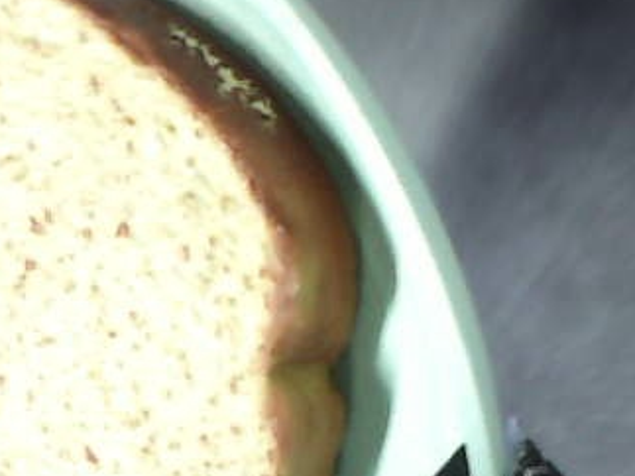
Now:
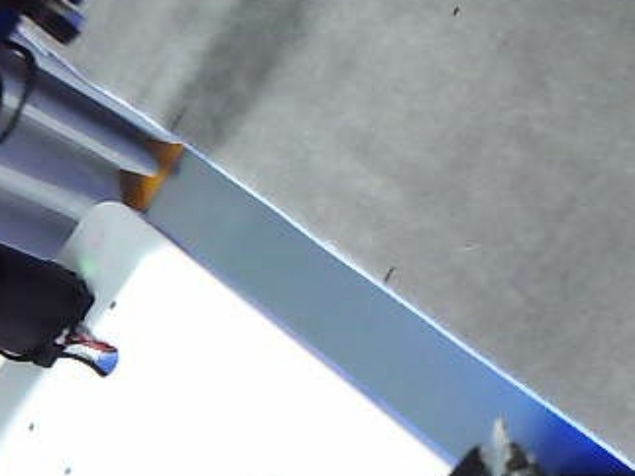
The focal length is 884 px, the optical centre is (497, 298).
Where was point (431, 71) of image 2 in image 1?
hidden
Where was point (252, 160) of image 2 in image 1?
hidden
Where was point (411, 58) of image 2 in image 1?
hidden
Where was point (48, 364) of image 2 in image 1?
out of view
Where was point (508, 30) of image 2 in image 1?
hidden
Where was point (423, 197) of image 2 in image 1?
hidden
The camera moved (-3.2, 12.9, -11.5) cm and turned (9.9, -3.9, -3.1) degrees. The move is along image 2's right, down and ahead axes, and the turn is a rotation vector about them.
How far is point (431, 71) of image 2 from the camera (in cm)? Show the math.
Match in image 1: hidden, so can't triangulate
Depth ~ 49.4 cm
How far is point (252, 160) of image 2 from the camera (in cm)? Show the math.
Match in image 1: hidden, so can't triangulate
Depth ~ 54.1 cm
